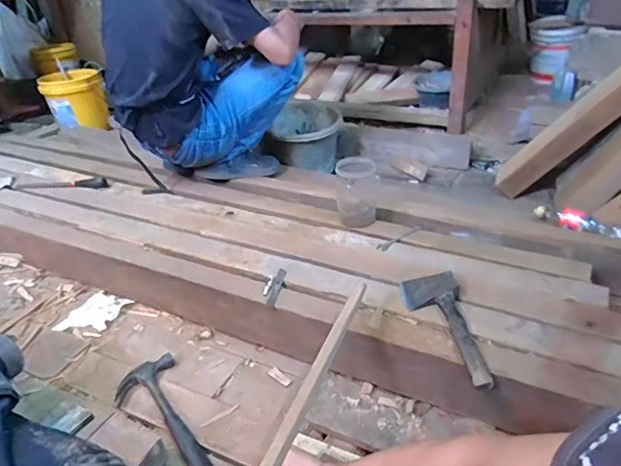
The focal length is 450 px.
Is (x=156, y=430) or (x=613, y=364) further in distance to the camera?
(x=156, y=430)

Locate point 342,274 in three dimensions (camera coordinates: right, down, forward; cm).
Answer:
(7.2, 9.1, 98.8)

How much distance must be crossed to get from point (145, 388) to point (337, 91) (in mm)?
1816

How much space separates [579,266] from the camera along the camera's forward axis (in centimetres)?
93.1

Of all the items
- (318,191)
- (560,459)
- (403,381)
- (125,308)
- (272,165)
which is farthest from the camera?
(272,165)

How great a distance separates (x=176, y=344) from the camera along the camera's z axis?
40.91 inches

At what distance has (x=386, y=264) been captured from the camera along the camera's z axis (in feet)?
3.30

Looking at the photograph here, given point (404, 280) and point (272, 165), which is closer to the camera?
point (404, 280)

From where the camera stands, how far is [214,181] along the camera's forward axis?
59.95 inches

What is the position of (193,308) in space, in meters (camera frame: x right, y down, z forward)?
(-0.272, 0.178, 1.078)

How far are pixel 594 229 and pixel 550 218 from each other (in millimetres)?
109

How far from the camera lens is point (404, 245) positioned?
1.06m

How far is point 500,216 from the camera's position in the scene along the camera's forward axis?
1202 millimetres

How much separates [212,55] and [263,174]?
1.697ft

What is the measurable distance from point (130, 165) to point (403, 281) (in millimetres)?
1172

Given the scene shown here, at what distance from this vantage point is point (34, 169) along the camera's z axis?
1.72 meters

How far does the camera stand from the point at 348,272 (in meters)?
1.00

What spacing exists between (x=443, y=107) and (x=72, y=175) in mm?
1520

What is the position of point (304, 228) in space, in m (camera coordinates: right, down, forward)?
(-0.015, -0.012, 1.178)

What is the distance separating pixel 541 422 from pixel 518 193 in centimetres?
89.4

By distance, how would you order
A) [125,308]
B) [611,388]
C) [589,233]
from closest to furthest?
[611,388], [589,233], [125,308]

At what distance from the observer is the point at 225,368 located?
0.97m
